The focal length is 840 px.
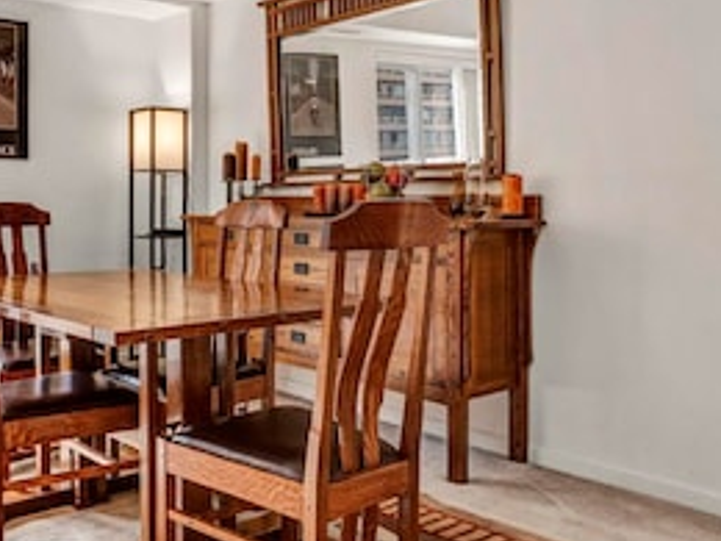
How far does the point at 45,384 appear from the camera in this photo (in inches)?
92.7

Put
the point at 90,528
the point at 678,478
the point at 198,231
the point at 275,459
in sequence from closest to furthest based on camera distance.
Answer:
the point at 275,459 → the point at 90,528 → the point at 678,478 → the point at 198,231

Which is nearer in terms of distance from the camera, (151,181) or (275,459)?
(275,459)

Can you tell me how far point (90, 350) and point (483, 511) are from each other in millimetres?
1384

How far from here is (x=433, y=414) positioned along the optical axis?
384 centimetres

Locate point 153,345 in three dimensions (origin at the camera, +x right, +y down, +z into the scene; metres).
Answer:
(-0.50, 0.18, 1.97)

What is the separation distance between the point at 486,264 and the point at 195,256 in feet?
5.41

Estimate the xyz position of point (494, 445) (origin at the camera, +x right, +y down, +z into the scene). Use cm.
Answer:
(51, 70, 363)

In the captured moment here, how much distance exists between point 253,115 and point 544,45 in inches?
68.6

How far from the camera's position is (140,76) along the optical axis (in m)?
4.99

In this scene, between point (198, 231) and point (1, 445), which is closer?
point (1, 445)

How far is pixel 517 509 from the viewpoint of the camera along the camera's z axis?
9.65 ft

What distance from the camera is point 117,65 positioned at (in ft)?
16.0

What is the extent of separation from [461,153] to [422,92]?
0.34 meters

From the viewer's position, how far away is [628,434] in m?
3.23

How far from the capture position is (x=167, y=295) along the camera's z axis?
2.36 m

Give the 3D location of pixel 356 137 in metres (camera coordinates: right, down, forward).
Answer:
(-0.04, -0.64, 4.01)

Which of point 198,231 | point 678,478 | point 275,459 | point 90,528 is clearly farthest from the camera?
point 198,231

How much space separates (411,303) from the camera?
3246mm

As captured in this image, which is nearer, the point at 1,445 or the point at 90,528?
the point at 1,445

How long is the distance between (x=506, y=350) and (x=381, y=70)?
1395mm

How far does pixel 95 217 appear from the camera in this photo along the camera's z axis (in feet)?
15.9

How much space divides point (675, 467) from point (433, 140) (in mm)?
1545
